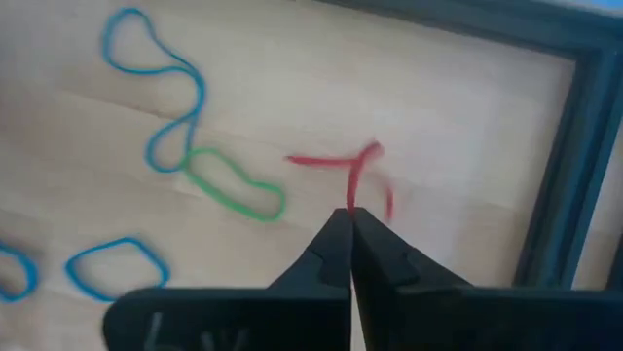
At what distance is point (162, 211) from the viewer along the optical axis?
0.718ft

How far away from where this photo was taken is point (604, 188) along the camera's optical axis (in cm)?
19.0

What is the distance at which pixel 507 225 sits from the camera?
0.671 ft

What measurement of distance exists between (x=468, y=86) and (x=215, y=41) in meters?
0.170

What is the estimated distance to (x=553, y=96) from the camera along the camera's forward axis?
0.661 ft

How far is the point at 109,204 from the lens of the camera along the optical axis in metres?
0.221

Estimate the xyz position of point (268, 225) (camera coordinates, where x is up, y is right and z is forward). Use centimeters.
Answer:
(-3.5, -2.9, 21.4)

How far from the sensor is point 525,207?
0.204 m

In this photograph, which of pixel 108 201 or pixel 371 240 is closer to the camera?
pixel 371 240

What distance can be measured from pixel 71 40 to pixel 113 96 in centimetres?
5.0

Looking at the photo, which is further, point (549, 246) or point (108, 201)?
point (108, 201)

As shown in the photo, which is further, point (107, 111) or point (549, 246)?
point (107, 111)

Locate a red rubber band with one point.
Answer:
[355,171]

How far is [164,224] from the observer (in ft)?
0.718

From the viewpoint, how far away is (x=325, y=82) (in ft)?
0.691

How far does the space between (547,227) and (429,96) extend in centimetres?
10.8

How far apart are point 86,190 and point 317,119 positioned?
0.170 metres

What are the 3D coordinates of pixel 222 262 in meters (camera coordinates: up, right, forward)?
(-0.060, -0.061, 0.217)
